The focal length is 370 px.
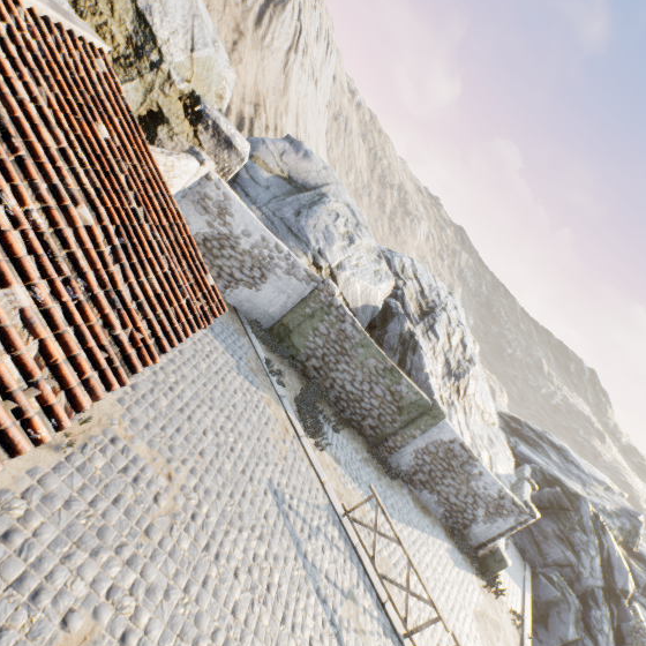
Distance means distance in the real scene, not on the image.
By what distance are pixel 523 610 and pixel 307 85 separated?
4670 centimetres

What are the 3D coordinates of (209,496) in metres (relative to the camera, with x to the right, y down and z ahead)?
(-2.25, 3.41, 7.47)

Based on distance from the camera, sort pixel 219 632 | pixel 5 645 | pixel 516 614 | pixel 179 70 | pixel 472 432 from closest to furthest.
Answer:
pixel 5 645, pixel 219 632, pixel 179 70, pixel 516 614, pixel 472 432

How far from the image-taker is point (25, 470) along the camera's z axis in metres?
5.33

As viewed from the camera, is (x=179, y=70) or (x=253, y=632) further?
(x=179, y=70)

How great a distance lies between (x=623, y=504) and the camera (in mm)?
27532

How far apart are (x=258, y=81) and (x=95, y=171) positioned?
32.6 metres

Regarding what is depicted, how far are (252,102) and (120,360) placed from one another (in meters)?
32.0

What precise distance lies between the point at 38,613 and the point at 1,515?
1.26m

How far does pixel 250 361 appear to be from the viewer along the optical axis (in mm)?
12086

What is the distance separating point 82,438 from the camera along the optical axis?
245 inches

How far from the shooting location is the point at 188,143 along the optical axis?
11.9 meters

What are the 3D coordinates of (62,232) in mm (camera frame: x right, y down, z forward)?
(-2439, -856, 3443)

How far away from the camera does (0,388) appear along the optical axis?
2.58m

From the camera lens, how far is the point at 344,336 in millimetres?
13840

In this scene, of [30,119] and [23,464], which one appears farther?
[23,464]

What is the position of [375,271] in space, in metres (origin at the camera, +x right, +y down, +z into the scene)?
(2.49, -2.47, 17.40)

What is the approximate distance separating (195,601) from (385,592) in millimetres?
5547

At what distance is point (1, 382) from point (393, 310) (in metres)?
16.8

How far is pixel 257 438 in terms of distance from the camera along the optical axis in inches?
386

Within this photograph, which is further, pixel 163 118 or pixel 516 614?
pixel 516 614

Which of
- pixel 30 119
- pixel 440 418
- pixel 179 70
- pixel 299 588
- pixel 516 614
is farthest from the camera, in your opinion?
pixel 516 614

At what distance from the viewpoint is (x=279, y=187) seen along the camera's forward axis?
15759 mm
